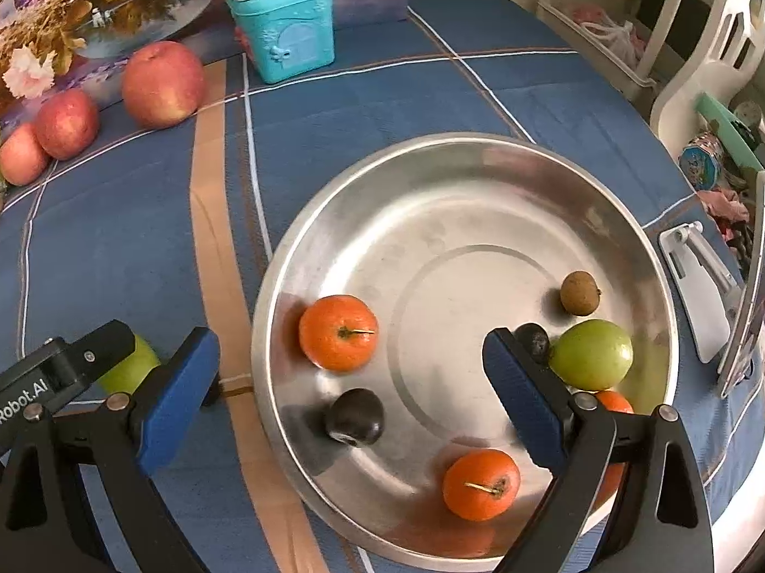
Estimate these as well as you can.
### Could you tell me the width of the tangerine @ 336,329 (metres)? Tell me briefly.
The tangerine @ 336,329 measures 0.036 metres across.

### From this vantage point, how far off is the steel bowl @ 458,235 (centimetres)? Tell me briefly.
From the lens, the steel bowl @ 458,235 is about 19.5 centimetres away.

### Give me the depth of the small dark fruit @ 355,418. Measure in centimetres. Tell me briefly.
From the viewpoint of this photo, the small dark fruit @ 355,418 is 13.3 centimetres away.

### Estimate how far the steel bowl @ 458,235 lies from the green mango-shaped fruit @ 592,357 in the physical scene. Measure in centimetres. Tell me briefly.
distance from the green mango-shaped fruit @ 592,357 to the steel bowl @ 458,235 is roughly 10.6 centimetres

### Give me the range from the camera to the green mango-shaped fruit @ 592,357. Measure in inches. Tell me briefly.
The green mango-shaped fruit @ 592,357 lies at roughly 4.9 inches from the camera.

